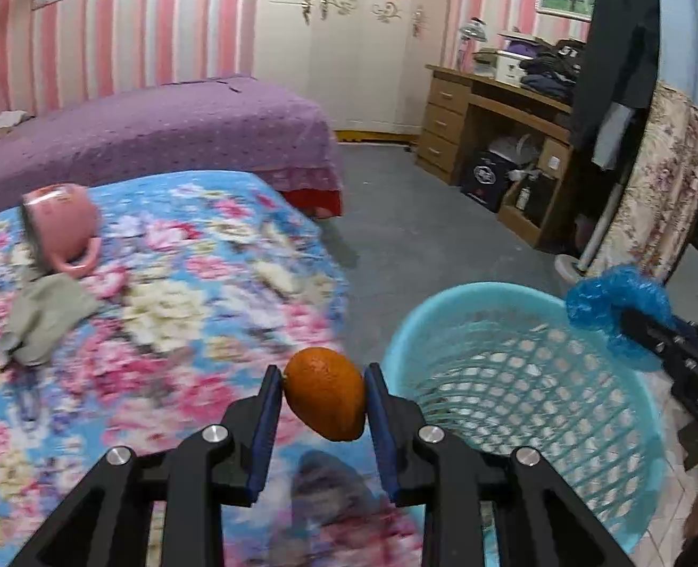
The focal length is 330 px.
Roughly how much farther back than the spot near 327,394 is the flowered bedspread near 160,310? About 8.8 centimeters.
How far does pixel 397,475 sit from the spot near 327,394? About 4.5 centimeters.
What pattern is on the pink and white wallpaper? Striped
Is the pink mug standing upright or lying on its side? Lying on its side
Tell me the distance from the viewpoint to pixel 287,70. About 190.9 centimeters.
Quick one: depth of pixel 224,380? About 16.6 centimeters.
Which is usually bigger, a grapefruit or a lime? A grapefruit is usually bigger than a lime.
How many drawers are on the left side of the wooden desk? Three drawers
